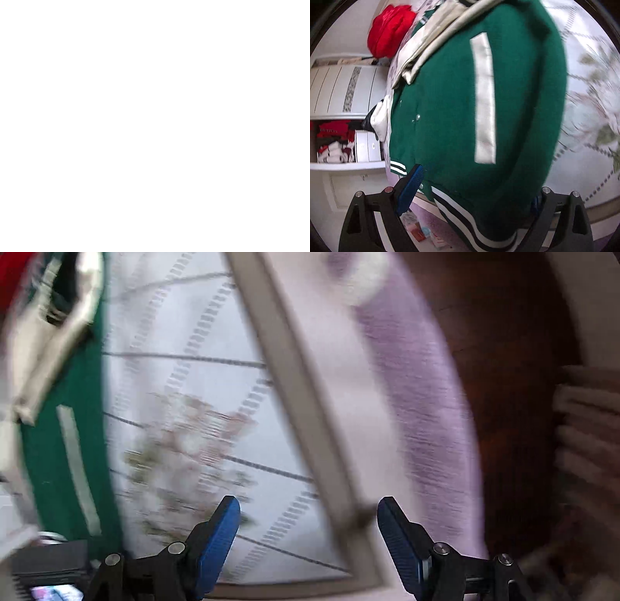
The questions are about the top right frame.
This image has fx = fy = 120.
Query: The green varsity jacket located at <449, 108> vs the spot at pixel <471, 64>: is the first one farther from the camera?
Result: Yes.
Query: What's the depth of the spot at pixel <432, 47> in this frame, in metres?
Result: 0.201 metres.
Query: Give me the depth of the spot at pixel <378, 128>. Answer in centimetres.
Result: 69.8 centimetres.
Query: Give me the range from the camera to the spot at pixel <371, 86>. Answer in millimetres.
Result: 1315 millimetres.
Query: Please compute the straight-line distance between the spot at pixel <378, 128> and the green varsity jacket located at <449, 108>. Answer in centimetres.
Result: 82.1 centimetres.
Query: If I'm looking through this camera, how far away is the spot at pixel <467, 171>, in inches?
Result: 5.7 inches.
